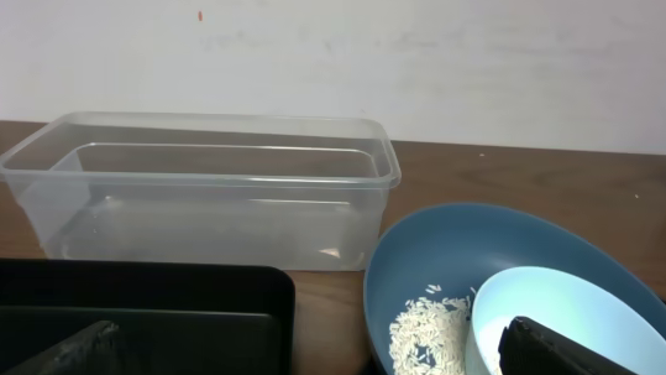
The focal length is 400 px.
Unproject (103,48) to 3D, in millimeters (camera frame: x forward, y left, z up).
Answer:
(559, 328, 197)

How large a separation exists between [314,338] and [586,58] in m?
0.52

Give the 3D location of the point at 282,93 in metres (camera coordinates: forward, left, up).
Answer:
(0.588, 0.075, 0.137)

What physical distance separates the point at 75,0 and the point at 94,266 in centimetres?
42.4

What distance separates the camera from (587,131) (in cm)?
60.7

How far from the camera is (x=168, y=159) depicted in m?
0.42

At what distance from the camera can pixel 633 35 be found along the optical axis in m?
0.54

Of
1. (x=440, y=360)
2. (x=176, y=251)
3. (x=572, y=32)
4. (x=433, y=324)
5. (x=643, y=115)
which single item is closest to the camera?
(x=440, y=360)

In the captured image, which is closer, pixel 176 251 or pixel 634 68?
pixel 176 251

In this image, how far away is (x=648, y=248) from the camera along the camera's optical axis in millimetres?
416

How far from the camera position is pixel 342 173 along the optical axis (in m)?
0.43

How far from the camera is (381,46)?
21.71 inches

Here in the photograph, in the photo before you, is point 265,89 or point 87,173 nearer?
point 87,173

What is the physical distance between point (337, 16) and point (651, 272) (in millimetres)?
447

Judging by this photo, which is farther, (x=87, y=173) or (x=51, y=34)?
(x=51, y=34)

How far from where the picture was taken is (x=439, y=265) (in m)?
0.32

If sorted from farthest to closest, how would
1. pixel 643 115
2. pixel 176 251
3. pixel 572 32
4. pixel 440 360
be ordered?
pixel 643 115 → pixel 572 32 → pixel 176 251 → pixel 440 360

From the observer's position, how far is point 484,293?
261 millimetres

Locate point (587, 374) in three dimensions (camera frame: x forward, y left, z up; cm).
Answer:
(6.9, -4.3, -3.2)

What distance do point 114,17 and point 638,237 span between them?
69.0cm

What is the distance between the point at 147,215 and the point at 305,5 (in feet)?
1.15

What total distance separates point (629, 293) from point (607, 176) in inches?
13.05

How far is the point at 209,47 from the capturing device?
0.56m
